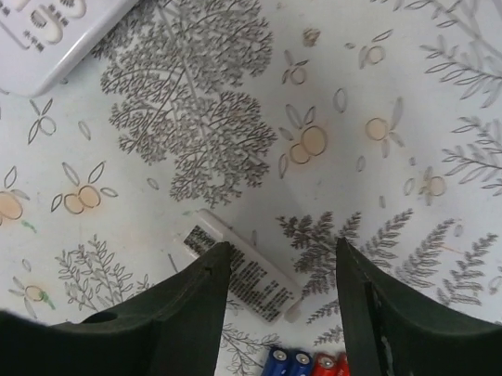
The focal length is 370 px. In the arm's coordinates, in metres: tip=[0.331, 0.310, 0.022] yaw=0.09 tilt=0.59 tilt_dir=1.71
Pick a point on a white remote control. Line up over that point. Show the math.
White remote control: at (47, 20)
Going straight down, the gripper lands at: (283, 245)
Offset right in the picture ~ -0.070 m
Offset up in the picture ~ 0.083 m
Picture right, in the arm's axes = (cos(yaw), sin(yaw)) = (cos(0.09), sin(0.09)) = (0.996, 0.090)
Picture up, in the arm's axes = (-sin(yaw), cos(yaw)) = (-0.090, 0.996)
Move = offset right * picture right + offset up * picture up = -0.070 * (0.996, 0.090) + 0.083 * (-0.090, 0.996) = (-0.077, 0.076) m
Goal = tip + move = (0.331, 0.310) + (-0.077, 0.076) = (0.254, 0.386) m
Length of the move = sqrt((-0.077)**2 + 0.076**2) = 0.108 m
Already lined up (within 0.02 m)? 0.108 >= 0.02, so no
